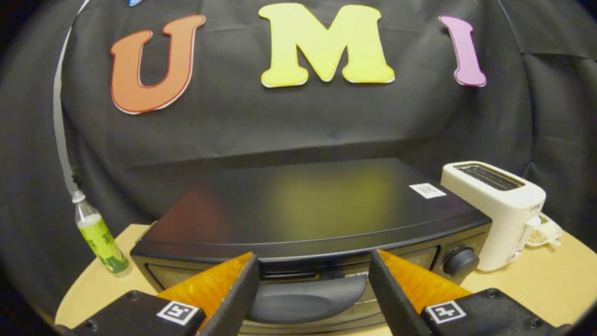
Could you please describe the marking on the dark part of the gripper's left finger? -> It has a square black-and-white marker printed on it.
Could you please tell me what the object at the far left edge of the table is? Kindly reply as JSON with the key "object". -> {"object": "bottle with a green label"}
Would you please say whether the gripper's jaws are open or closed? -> Open
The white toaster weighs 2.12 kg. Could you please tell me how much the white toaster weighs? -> The white toaster weighs 2.12 kg.
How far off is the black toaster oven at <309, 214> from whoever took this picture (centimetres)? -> 20.0 centimetres
